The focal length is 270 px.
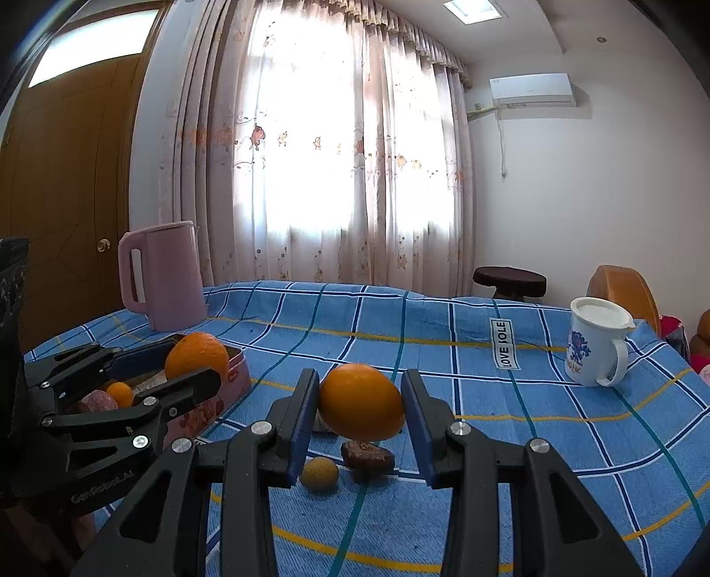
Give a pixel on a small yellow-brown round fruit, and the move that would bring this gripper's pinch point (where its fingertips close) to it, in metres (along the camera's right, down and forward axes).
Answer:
(319, 474), offset (-0.028, 0.082, 0.035)

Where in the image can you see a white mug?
[597, 342]

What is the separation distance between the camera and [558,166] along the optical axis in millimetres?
1609

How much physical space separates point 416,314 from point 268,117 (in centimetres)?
117.7

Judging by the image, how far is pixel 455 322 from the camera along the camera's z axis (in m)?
0.392

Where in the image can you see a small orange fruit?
[120,393]

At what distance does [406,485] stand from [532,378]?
22.7 centimetres

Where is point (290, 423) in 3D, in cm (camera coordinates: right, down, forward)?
(-2.1, 3.7, 7.8)

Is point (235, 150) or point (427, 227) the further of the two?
point (427, 227)

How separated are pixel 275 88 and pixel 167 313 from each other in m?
1.206

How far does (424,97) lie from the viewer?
1.623 m

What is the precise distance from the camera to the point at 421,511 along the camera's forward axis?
0.475ft

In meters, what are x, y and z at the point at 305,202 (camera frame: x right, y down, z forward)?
(-0.261, -0.513, 1.276)

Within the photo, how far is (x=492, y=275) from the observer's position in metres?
1.834

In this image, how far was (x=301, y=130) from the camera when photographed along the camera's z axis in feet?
3.720

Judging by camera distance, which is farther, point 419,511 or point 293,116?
point 293,116

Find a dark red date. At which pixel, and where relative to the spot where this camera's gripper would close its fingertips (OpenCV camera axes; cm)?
(368,453), offset (0.6, 7.1, 4.8)

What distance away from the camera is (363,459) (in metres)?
0.173

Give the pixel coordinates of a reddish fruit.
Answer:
(97,401)

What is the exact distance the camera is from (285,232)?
1.255 metres

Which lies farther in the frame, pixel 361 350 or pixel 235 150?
pixel 235 150

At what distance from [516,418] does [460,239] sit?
2.213 m
